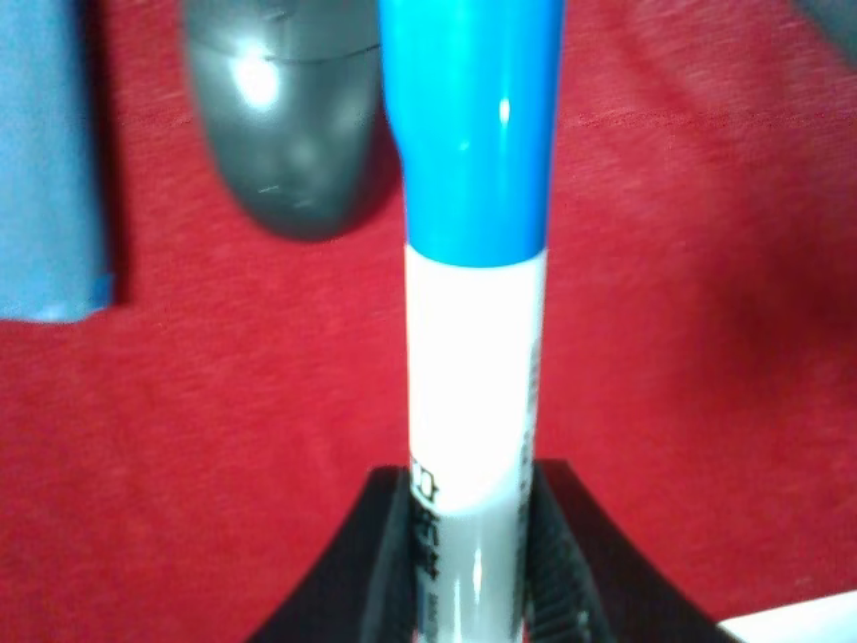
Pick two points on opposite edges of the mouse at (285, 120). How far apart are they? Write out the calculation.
Physical span ≈ 5.0 cm
Edges: (201, 120), (379, 120)
Span in pixels = 379 - 201 = 178 px
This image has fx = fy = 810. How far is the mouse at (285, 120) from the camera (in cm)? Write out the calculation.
Depth = focal length × physical span / span in pixels = 810 × 5.0 / 178 = 22.8 cm
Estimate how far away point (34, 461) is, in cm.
30.7
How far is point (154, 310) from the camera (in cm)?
28.3
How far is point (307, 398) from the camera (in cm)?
29.0
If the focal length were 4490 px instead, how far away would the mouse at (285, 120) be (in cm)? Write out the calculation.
Depth = focal length × physical span / span in pixels = 4490 × 5.0 / 178 = 126.1 cm
